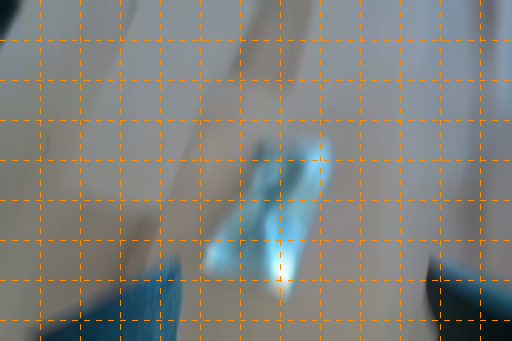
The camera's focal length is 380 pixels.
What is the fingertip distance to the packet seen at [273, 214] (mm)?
44 millimetres in a straight line.
